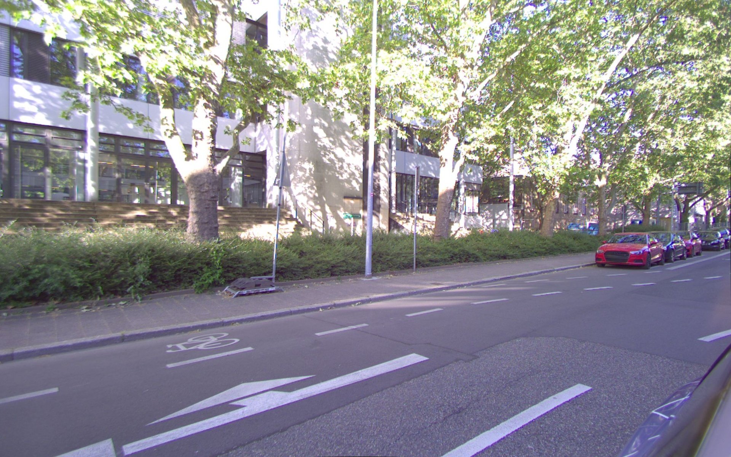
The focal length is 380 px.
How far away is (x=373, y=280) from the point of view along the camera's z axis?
10099mm

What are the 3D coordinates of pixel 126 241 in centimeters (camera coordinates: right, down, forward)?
(-451, 33, 727)

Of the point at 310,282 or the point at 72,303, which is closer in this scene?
the point at 72,303

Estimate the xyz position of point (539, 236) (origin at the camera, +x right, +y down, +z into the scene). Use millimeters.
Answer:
(9161, 622, 19393)

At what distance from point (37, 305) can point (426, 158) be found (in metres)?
28.7

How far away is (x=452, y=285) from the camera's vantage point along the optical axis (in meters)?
10.00

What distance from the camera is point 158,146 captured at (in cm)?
2325

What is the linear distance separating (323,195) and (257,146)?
5577mm

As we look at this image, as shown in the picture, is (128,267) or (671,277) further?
(671,277)

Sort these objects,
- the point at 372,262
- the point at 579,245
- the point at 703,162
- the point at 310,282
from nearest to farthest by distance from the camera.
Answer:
the point at 310,282 → the point at 372,262 → the point at 579,245 → the point at 703,162

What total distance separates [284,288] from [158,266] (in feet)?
8.64

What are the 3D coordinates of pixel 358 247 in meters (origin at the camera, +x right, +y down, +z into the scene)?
(-0.06, 0.70, 11.75)

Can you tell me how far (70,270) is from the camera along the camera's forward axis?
247 inches

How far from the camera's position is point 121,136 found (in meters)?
18.1

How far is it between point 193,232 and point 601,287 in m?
9.99

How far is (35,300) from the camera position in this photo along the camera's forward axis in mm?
6321

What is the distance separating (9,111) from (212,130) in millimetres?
13149

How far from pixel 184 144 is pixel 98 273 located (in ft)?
11.7

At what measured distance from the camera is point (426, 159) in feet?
105

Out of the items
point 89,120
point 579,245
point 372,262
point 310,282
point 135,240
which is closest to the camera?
point 135,240

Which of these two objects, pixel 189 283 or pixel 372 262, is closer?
pixel 189 283

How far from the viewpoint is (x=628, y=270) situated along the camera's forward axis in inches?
528

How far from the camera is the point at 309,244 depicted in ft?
34.4
